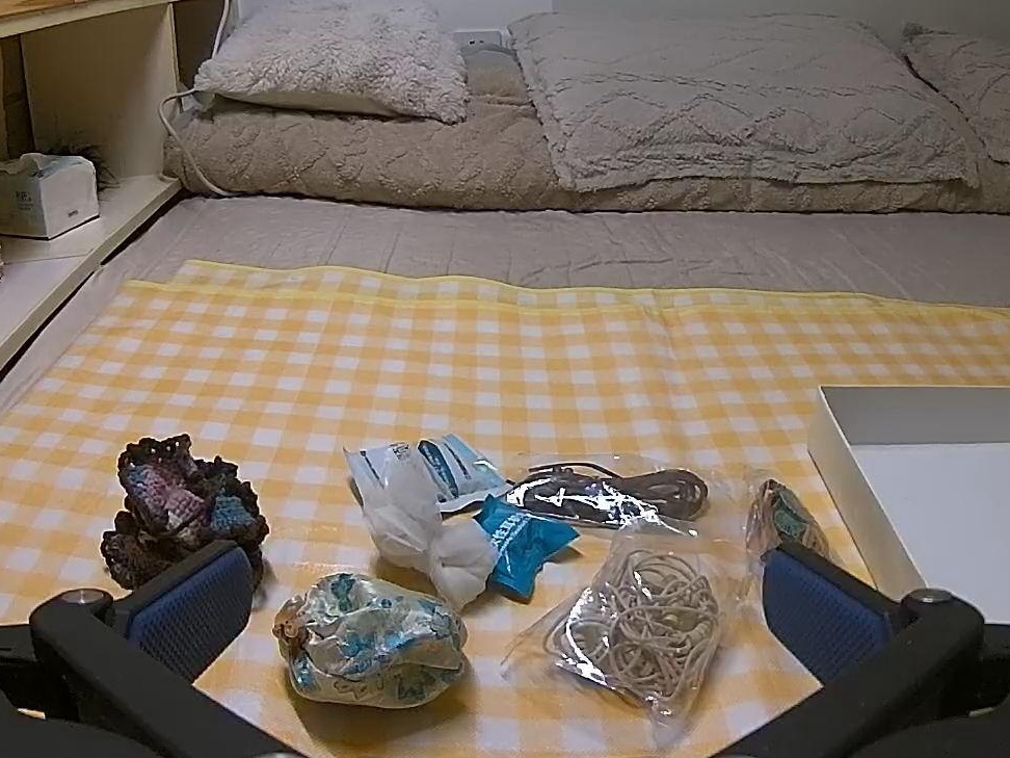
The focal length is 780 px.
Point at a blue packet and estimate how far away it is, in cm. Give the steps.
Position in the image: (523, 541)
Opposite edges: (474, 517), (543, 563)
Span in pixels = sqrt((543 - 474)^2 + (563 - 517)^2) = 83 px
Actual span: about 4.9 cm
Depth = focal length * actual span / span in pixels = 780 * 4.9 / 83 = 46.0 cm
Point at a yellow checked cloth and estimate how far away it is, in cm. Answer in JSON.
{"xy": [275, 366], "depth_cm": 61.4}
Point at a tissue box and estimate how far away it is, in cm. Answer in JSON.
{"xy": [38, 192], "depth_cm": 74.8}
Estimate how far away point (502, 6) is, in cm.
126.2
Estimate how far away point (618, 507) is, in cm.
47.8
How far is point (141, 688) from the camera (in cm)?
7.2
